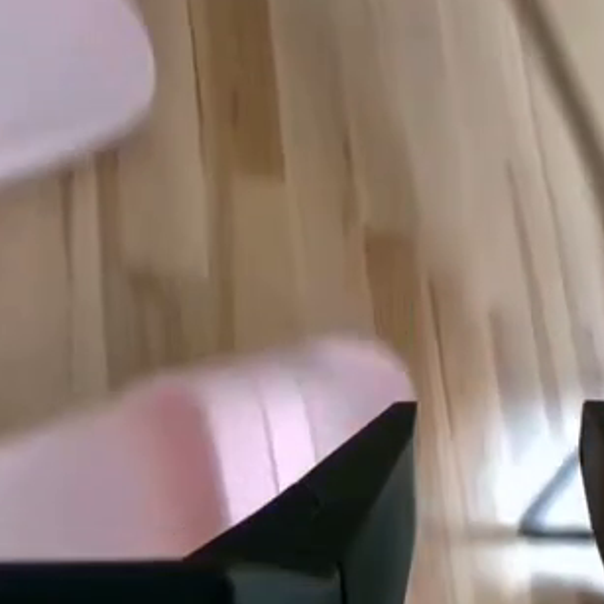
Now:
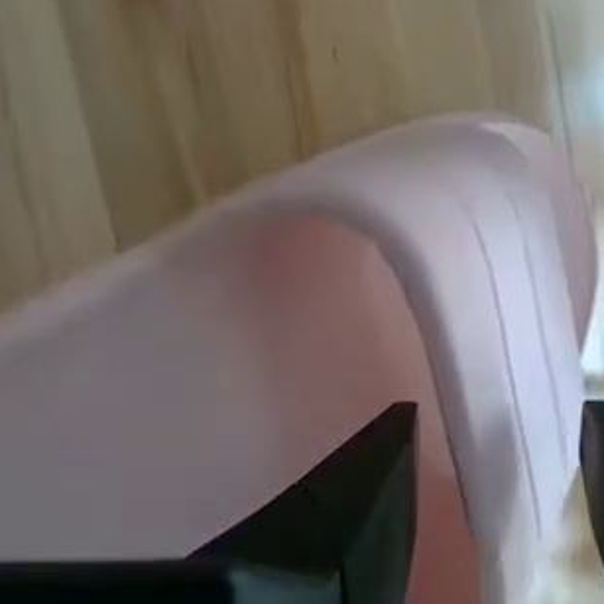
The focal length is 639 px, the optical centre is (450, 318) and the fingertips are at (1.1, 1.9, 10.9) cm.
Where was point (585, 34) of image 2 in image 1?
[465, 277]
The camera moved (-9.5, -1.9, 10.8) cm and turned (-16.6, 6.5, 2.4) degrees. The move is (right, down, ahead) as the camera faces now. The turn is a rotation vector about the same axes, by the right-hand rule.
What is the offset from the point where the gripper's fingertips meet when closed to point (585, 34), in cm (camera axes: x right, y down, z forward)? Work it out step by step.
Match in image 1: (465, 277)
Lens distortion: small
Corrected for the turn = (465, 277) rotated by (16.6, -6.5, -2.4) degrees = (385, 82)
Disparity in x = 385 − 585 = -200 px
Pixels from centre = 385 − 450 = -65 px
Depth = (focal length × move right − pixels from centre × move ahead) ÷ disparity = (639 × (-9.5) − (-65) × 10.8) ÷ (-200) = (-6070.5 − (-702)) ÷ (-200) = -5368.5 ÷ (-200) = 26.8 cm
Right of the camera = (x − centre x) × depth ÷ focal length = (585 − 450) × 26.8 ÷ 639 = 5.7 cm
Down from the camera = (y − centre y) × depth ÷ focal length = (34 − 318) × 26.8 ÷ 639 = -11.9 cm
From the fingertips = (right, down, depth) − fingertips = (5.7, -11.9, 26.8) − (1.1, 1.9, 10.9) = (4.6, -13.8, 15.9) cm
If I closed now, would that point be between the fingertips? no
